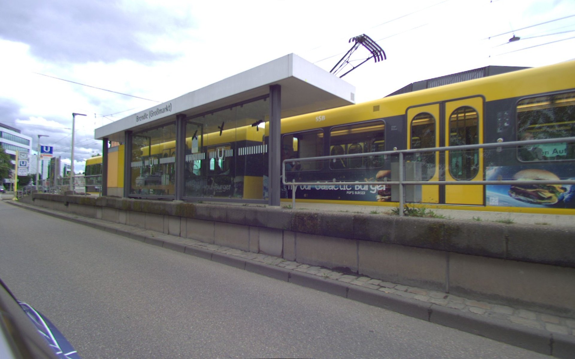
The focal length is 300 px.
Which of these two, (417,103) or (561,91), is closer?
(561,91)

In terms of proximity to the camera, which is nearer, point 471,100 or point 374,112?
point 471,100

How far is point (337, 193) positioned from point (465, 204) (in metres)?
2.81

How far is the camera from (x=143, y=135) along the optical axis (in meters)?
11.0

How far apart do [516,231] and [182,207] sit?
653 cm

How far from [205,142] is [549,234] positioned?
10.5m

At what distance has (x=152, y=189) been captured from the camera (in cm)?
929

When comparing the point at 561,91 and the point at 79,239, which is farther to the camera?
the point at 79,239

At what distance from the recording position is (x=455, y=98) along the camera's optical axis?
5.95 meters

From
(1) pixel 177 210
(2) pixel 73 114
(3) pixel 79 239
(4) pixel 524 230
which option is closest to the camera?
(4) pixel 524 230

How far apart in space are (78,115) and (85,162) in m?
7.62

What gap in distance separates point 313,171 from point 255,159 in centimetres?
282

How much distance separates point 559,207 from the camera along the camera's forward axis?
4768 mm

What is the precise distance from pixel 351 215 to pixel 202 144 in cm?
856

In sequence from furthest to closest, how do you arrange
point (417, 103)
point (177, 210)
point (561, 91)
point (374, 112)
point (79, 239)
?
point (79, 239) > point (177, 210) > point (374, 112) > point (417, 103) > point (561, 91)

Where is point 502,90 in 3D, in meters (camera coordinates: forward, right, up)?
(5.34, 3.93, 1.53)

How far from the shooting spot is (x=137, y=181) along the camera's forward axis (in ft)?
35.9

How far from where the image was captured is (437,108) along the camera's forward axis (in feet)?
20.0

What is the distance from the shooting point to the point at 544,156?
5.06 m

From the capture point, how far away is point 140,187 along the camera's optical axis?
9949mm

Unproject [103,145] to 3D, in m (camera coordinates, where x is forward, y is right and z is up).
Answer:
(11.98, -7.22, 1.29)

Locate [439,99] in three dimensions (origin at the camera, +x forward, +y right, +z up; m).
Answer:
(6.09, 3.20, 1.56)

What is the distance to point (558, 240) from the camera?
285cm
